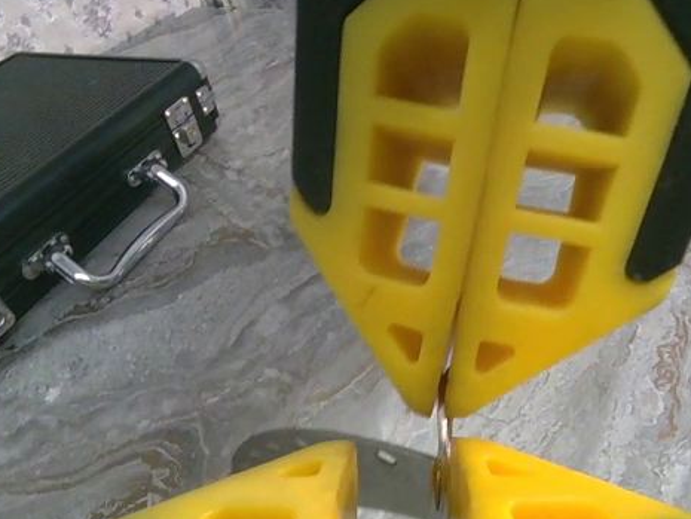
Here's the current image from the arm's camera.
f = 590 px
Less than 24 inches from the camera: is that where the shut black case at (28, 177) is? -> yes
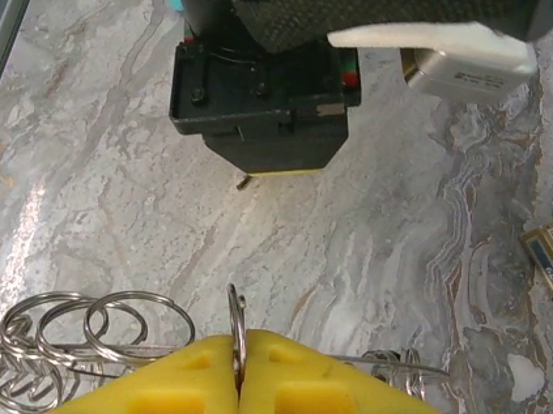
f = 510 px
Less than 30 inches from the camera: is that where point (446, 186) is? -> yes
